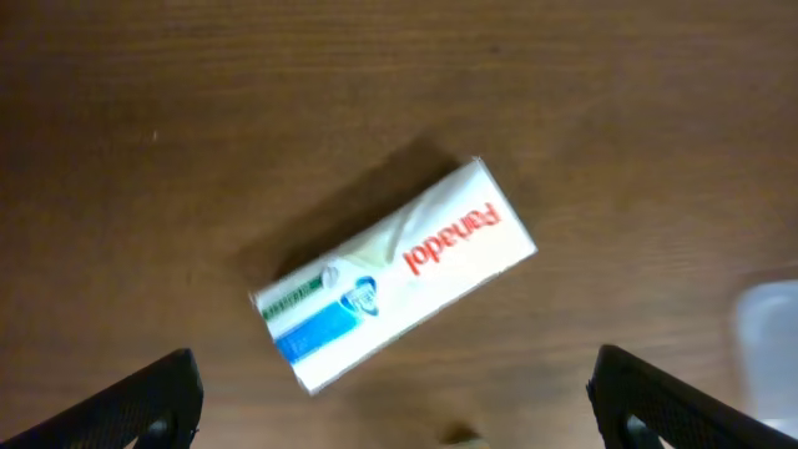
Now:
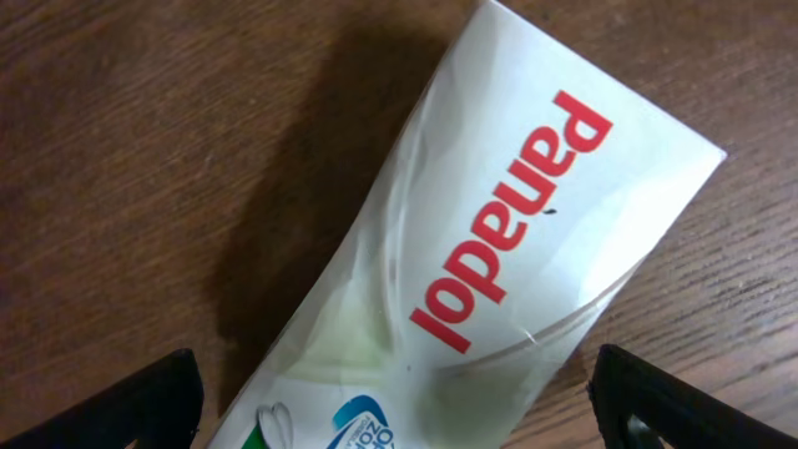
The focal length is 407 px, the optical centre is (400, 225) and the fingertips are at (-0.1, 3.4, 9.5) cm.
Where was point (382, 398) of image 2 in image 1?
[377, 280]
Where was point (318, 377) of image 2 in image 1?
[356, 262]
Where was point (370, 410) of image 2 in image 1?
[371, 283]
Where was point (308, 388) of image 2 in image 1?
[350, 265]
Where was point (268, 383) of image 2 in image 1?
[333, 258]
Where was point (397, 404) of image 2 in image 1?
[382, 284]
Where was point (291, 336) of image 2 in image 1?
[353, 243]
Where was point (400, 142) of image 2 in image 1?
[424, 193]
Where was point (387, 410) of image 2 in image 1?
[377, 285]
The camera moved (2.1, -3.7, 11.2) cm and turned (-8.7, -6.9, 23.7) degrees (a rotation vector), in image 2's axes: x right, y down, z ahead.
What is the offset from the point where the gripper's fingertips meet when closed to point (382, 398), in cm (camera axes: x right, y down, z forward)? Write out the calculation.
Match in image 1: (377, 280)
Lens distortion: small
With the camera's turn undone = (377, 280) rotated by (8.7, 6.9, -23.7) degrees = (436, 214)
Shift in y = 214 - 398 = -184 px
Pixels from centre = 214 - 225 = -11 px
Depth = (focal length · move down - pixels from centre · move ahead) / shift = (407 · (-3.7) - (-11) · 11.2) / (-184) = (-1505.9 - (-123.2)) / (-184) = -1382.7 / (-184) = 7.5 cm
Right of the camera = (x - centre x) · depth / focal length = (382 - 400) · 7.5 / 407 = -0.3 cm
Down from the camera = (y - centre y) · depth / focal length = (398 - 225) · 7.5 / 407 = 3.2 cm
Offset = (right, down, depth) - fingertips = (-0.3, 3.2, 7.5) - (-0.1, 3.4, 9.5) = (-0.2, -0.2, -2.0) cm
Would closing now pinch that exact spot? yes
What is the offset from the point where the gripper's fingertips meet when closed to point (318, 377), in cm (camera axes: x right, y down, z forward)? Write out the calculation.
Match in image 1: (356, 262)
Lens distortion: small
With the camera's turn undone = (356, 262) rotated by (8.7, 6.9, -23.7) degrees = (410, 206)
Shift in y = 206 - 377 = -171 px
Pixels from centre = 206 - 225 = -19 px
Depth = (focal length · move down - pixels from centre · move ahead) / shift = (407 · (-3.7) - (-19) · 11.2) / (-171) = (-1505.9 - (-212.8)) / (-171) = -1293.1 / (-171) = 7.6 cm
Right of the camera = (x - centre x) · depth / focal length = (318 - 400) · 7.6 / 407 = -1.5 cm
Down from the camera = (y - centre y) · depth / focal length = (377 - 225) · 7.6 / 407 = 2.8 cm
Offset = (right, down, depth) - fingertips = (-1.5, 2.8, 7.6) - (-0.1, 3.4, 9.5) = (-1.4, -0.6, -1.9) cm
Would closing now pinch that exact spot? maybe
